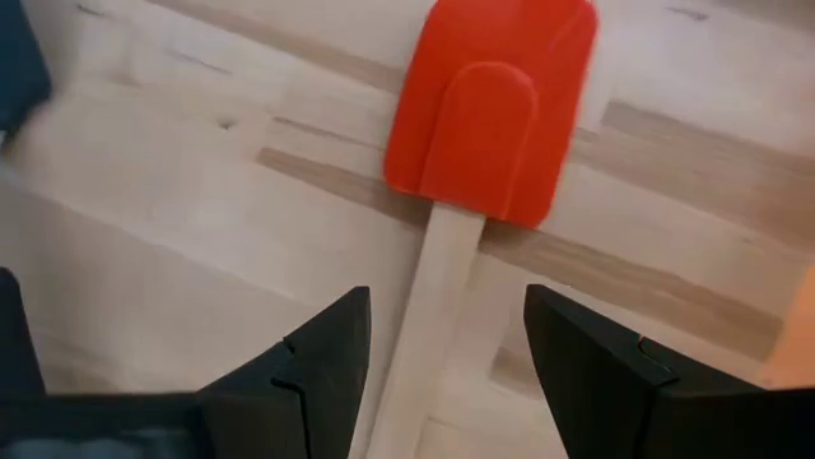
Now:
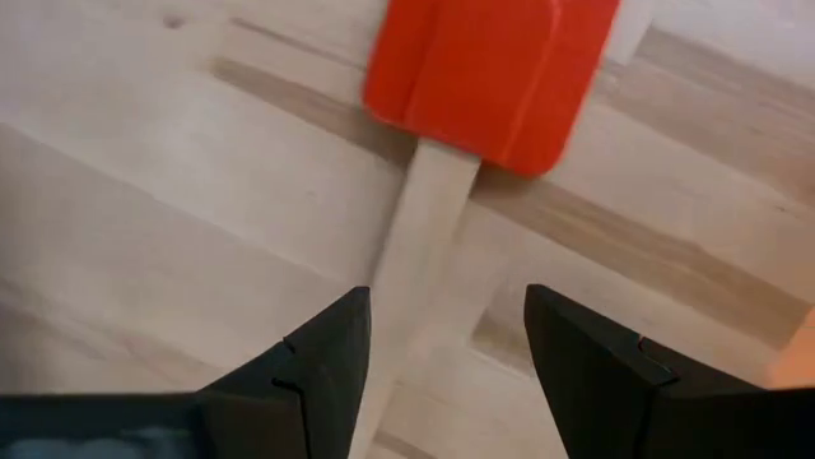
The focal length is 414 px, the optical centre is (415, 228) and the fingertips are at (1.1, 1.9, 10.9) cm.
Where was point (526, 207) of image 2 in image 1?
[527, 254]
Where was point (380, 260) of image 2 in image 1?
[406, 309]
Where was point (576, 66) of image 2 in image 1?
[555, 135]
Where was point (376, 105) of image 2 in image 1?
[394, 177]
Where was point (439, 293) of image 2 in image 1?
[458, 334]
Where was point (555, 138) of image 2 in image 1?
[545, 193]
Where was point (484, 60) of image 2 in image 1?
[481, 136]
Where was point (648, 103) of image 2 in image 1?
[617, 161]
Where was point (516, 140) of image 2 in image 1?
[513, 197]
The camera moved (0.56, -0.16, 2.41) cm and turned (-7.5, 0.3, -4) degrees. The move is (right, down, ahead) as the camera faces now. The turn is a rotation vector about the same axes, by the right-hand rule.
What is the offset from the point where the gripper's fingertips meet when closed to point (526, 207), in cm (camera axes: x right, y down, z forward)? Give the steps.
Match in image 1: (527, 254)
Lens distortion: small
Without the rotation = (527, 254) rotated by (7.5, -0.3, 4) degrees = (524, 207)
Parallax in x = 524 - 526 = -2 px, too small to triangulate
Estimated depth ~ 13.1 cm
Right of the camera = (x - centre x) * depth / focal length = (526 - 415) * 13.1 / 414 = 3.5 cm
Down from the camera = (y - centre y) * depth / focal length = (207 - 228) * 13.1 / 414 = -0.7 cm
Offset = (right, down, depth) - fingertips = (3.5, -0.7, 13.1) - (1.1, 1.9, 10.9) = (2.4, -2.6, 2.2) cm
Between the fingers? no
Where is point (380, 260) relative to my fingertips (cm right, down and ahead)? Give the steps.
Match in image 1: (406, 309)
Lens distortion: small
Without the rotation = (406, 309) rotated by (7.5, -0.3, 4) degrees = (400, 253)
Parallax in x = 400 - 380 = 20 px
Pixels from centre = 400 - 415 = -15 px
Depth = (focal length * move right - pixels from centre * move ahead) / parallax = (414 * 0.56 - (-15) * 2.41) / 20 = (231.84 - (-36.15)) / 20 = 267.99 / 20 = 13.4 cm
Right of the camera = (x - centre x) * depth / focal length = (380 - 415) * 13.4 / 414 = -1.1 cm
Down from the camera = (y - centre y) * depth / focal length = (260 - 228) * 13.4 / 414 = 1.0 cm
Offset = (right, down, depth) - fingertips = (-1.1, 1.0, 13.4) - (1.1, 1.9, 10.9) = (-2.2, -0.9, 2.5) cm
Between the fingers? no
